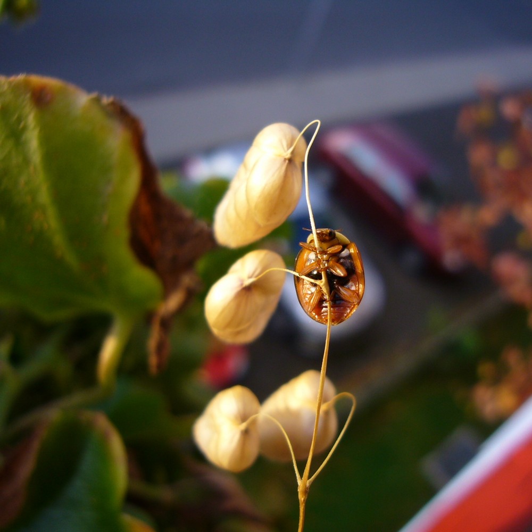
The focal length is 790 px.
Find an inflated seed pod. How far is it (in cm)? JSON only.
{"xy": [262, 188], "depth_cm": 5.8}
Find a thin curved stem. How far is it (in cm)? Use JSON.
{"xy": [339, 435], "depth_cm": 5.8}
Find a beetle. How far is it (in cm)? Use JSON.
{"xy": [329, 276], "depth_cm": 5.6}
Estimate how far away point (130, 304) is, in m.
0.084
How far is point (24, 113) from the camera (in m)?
0.067
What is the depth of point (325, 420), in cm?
6.5
